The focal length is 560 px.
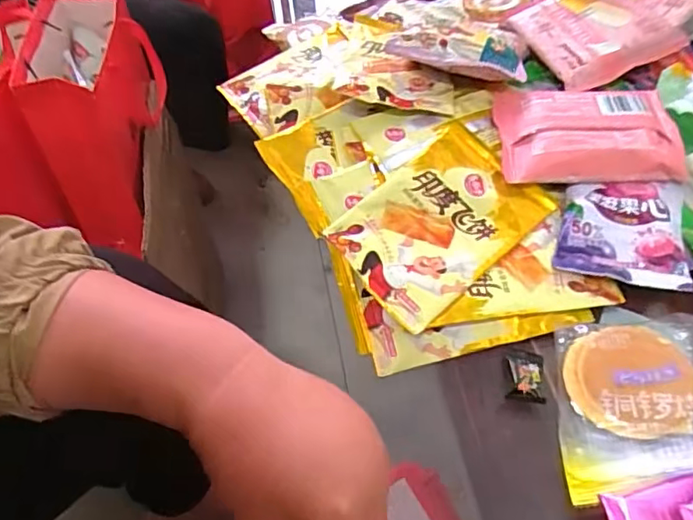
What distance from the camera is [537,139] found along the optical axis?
0.431 meters

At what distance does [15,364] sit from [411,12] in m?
0.497

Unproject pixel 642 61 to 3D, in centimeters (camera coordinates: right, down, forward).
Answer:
(25.5, -17.0, 48.5)

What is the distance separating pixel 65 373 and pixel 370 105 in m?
0.313

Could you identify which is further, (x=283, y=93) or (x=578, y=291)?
(x=283, y=93)

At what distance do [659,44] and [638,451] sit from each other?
0.339 metres

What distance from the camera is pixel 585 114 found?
1.445 ft

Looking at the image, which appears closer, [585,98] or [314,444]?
[314,444]

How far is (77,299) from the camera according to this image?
0.310 metres

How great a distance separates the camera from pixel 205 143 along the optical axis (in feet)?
3.048

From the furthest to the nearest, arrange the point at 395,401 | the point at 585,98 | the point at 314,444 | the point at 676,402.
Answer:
1. the point at 395,401
2. the point at 585,98
3. the point at 676,402
4. the point at 314,444

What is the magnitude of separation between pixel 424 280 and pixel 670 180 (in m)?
0.202

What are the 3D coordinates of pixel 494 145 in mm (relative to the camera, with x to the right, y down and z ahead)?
(118, -91, 451)

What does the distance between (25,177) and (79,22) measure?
0.211 metres

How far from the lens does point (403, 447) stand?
769 mm

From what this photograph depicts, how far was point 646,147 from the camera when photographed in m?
0.413

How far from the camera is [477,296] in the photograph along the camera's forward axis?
1.282 feet

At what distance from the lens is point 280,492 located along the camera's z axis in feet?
0.892

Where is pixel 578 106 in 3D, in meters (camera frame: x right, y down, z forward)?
(0.184, -0.122, 0.447)

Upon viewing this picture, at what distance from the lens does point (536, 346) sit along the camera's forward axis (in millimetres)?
394

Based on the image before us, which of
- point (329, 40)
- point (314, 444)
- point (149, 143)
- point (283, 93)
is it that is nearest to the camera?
point (314, 444)

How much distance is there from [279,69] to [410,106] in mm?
153

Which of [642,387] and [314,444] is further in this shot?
[642,387]
